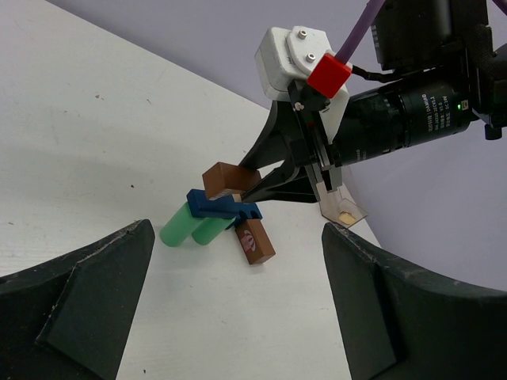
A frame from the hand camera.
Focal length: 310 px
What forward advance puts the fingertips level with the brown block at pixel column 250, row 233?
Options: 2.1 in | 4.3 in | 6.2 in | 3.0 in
6.2 in
